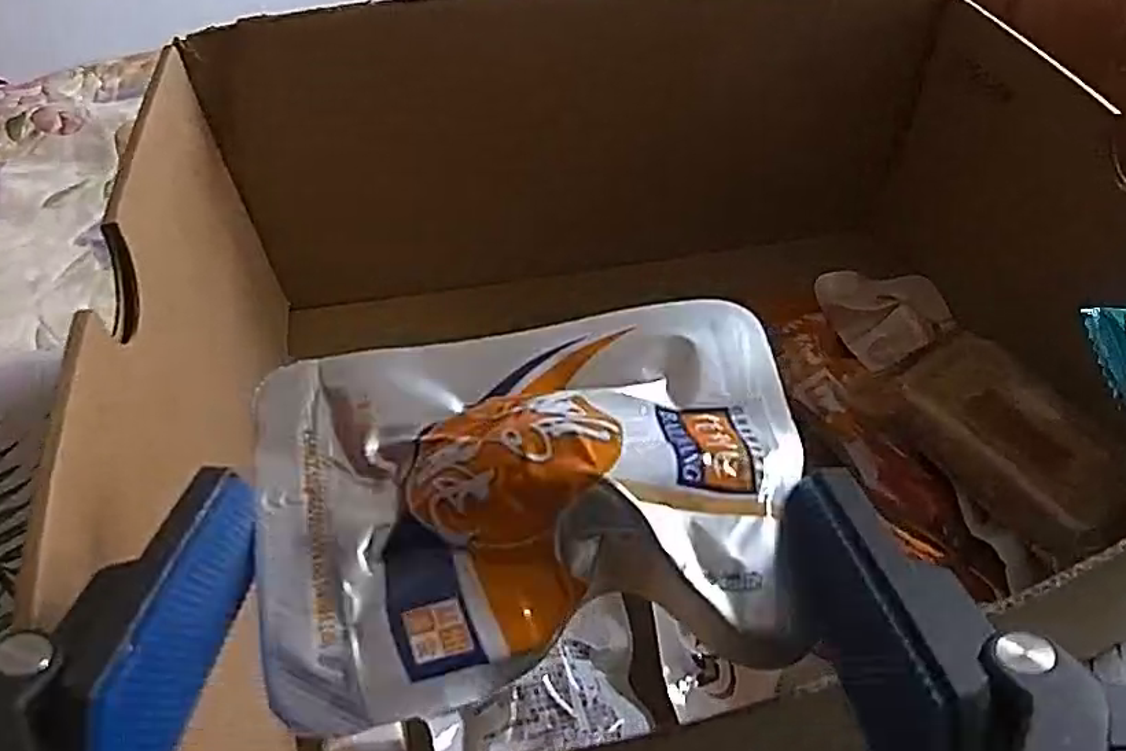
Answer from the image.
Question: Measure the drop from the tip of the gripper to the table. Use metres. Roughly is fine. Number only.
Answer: 0.12

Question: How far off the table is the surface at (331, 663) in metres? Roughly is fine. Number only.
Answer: 0.13

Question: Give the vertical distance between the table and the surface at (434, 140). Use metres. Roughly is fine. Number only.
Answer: 0.07

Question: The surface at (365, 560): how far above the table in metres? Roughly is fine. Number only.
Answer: 0.13

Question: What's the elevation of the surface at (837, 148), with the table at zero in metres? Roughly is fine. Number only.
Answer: 0.05

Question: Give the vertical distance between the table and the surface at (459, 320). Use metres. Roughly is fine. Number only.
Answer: 0.00

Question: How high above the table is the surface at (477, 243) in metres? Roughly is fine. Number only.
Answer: 0.02

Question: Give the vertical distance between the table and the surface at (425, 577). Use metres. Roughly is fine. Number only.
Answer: 0.13

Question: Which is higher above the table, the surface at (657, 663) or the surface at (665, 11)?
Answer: surface at (665, 11)

